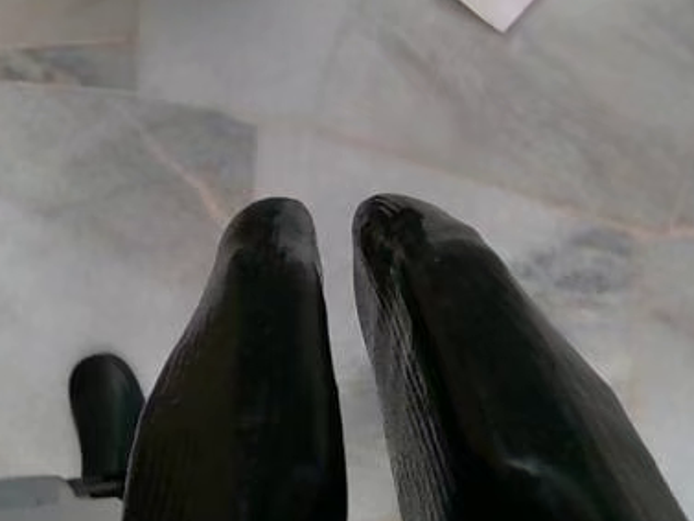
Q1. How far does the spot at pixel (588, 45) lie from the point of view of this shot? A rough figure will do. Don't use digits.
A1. twenty-six inches

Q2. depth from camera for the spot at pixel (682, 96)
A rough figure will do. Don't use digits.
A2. twenty-six inches

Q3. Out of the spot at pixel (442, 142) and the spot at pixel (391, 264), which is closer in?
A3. the spot at pixel (391, 264)

